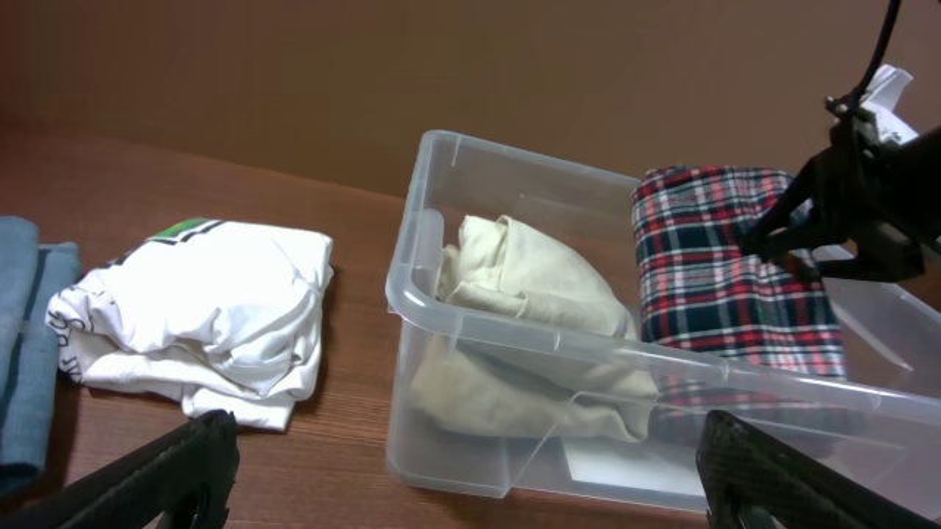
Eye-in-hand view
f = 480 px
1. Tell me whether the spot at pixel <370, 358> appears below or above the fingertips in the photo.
The spot at pixel <370, 358> appears above the fingertips in the photo.
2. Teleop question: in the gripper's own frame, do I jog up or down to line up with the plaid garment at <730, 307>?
In the end effector's frame, the vertical direction toward the plaid garment at <730, 307> is down.
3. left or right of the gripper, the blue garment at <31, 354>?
Left, as far as I can tell.
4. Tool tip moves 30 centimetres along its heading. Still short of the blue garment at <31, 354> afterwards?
No.
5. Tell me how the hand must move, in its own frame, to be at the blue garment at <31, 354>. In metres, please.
Measured from the fingertips in the gripper frame, the blue garment at <31, 354> lies 0.234 metres to the left, 0.081 metres down and 0.133 metres forward.
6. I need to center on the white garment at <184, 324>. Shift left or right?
I'd say left.
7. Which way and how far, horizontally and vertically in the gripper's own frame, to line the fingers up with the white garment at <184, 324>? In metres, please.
You'd move 0.167 metres to the left and 0.080 metres down.
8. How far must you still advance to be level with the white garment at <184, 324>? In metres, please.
I'd say 0.162 metres.
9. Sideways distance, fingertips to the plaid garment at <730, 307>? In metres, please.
From here, 0.180 metres to the right.
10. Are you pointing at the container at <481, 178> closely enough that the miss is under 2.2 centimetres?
No.
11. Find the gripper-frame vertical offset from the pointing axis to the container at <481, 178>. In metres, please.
For the arm to point straight at the container at <481, 178>, its up/down shift in the gripper's frame is 0.048 metres down.
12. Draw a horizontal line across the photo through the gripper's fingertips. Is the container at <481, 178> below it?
No.
